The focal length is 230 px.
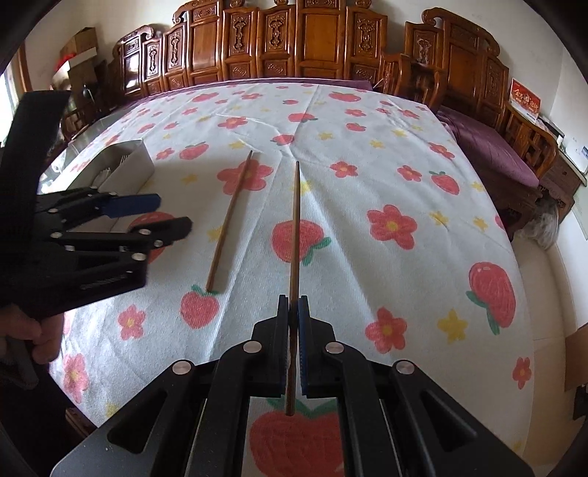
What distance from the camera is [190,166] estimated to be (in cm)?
28.2

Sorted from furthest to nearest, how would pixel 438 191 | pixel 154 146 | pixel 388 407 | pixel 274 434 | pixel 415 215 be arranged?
pixel 154 146 > pixel 438 191 > pixel 415 215 > pixel 274 434 > pixel 388 407

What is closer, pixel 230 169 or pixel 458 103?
pixel 230 169

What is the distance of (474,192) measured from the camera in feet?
0.822

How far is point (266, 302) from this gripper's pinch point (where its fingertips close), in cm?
4.6

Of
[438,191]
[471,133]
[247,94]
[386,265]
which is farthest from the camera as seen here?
[471,133]

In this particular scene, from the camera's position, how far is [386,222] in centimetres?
21.4

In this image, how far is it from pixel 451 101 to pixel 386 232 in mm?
1265

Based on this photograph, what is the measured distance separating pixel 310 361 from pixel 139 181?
0.316 metres

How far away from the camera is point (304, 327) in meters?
0.092

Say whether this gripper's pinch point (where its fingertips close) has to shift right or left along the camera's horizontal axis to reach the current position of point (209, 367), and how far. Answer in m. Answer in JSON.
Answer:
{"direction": "left", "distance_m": 0.031}

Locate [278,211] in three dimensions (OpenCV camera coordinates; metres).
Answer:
(-0.015, -0.037, 0.225)

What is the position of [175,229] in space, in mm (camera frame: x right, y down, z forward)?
(-85, -14, 149)

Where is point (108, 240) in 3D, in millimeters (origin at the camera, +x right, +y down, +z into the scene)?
(-104, -4, 97)

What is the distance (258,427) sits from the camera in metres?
0.116

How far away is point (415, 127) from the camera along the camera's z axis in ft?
1.191

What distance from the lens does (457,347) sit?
138 mm

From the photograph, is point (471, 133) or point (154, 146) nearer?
point (154, 146)

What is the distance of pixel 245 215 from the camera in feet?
0.728

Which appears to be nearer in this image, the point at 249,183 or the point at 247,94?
the point at 249,183

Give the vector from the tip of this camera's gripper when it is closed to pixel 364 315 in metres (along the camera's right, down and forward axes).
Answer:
(0.054, 0.015, 0.032)

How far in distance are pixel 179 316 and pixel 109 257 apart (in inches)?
3.58

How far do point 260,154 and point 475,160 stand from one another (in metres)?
0.760

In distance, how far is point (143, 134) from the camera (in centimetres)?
38.5

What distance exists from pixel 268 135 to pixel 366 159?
15.6cm

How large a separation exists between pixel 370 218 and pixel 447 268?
0.309ft

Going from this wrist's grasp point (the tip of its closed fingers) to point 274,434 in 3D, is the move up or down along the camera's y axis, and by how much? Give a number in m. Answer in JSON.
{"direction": "down", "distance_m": 0.088}
